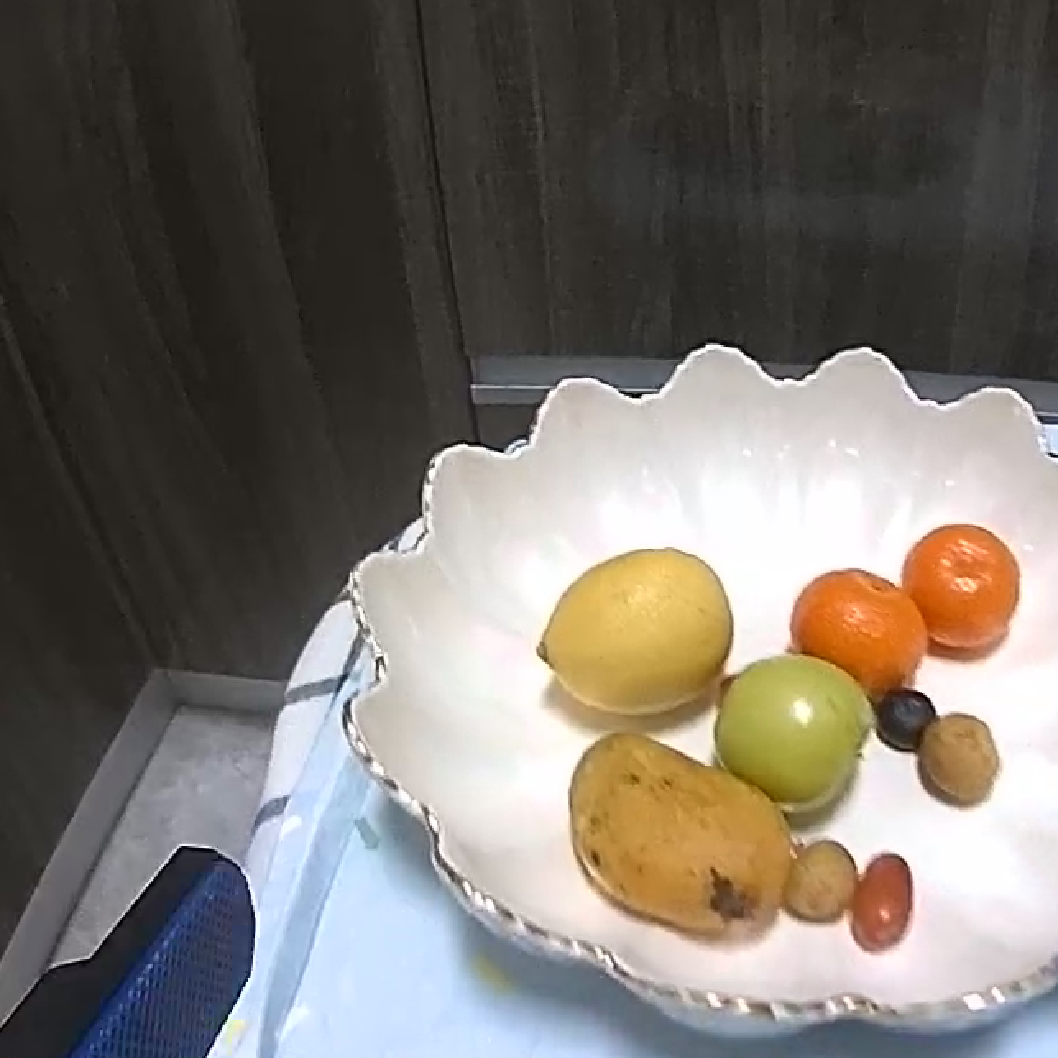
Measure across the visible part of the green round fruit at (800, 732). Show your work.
Real span ≈ 4.3 cm
Edge pixels: (722, 702), (858, 755)
Span in the image = √((858 - 722)² + (755 - 702)²) = 146 px
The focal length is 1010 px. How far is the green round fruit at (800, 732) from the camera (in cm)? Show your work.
Depth = focal length × real span / span in the image = 1010 × 4.3 / 146 = 29.7 cm
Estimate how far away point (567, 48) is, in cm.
50.1
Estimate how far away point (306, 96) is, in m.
0.527
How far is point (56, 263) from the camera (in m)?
0.615
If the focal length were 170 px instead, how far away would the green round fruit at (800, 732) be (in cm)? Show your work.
Depth = focal length × real span / span in the image = 170 × 4.3 / 146 = 5.0 cm
